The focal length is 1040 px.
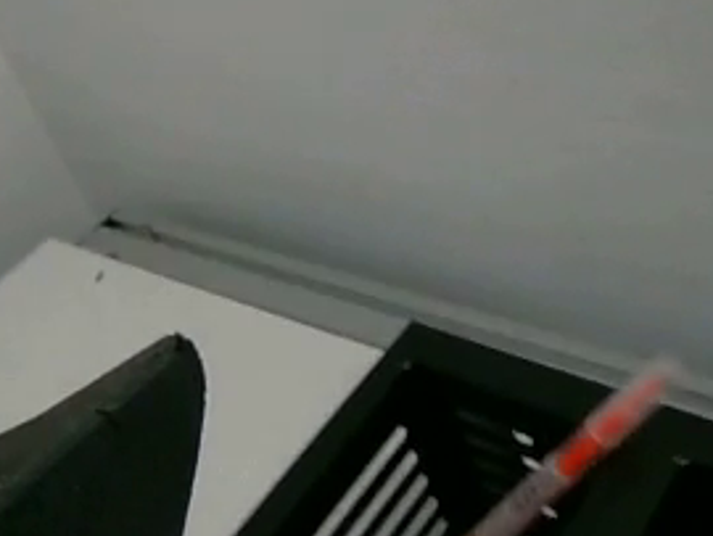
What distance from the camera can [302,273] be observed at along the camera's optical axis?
0.62 m

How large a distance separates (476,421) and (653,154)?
0.552 feet

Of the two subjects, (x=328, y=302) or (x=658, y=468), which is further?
(x=328, y=302)

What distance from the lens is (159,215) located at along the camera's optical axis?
74.0 centimetres

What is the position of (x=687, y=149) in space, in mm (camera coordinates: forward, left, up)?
(418, -138, 49)

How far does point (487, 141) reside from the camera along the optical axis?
49.1cm

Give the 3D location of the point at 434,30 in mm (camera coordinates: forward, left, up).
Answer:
(467, -36, 108)

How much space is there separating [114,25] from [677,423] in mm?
461

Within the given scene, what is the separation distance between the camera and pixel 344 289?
0.60 m

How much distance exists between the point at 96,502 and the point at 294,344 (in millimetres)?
437

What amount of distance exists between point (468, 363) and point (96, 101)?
0.46m

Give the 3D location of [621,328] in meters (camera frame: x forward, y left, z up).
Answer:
(0.515, -0.134, -0.031)

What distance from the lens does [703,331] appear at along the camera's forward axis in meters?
0.48

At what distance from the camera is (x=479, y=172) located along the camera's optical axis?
51.0 centimetres

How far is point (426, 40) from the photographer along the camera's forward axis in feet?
1.56

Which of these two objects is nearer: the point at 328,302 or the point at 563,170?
the point at 563,170

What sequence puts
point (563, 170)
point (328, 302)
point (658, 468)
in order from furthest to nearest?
point (328, 302) > point (563, 170) > point (658, 468)

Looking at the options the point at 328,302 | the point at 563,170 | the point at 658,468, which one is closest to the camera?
the point at 658,468

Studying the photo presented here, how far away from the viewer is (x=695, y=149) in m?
0.41

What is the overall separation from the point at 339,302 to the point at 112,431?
18.36 inches

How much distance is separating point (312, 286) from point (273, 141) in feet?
0.28

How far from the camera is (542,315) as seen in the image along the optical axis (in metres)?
0.55
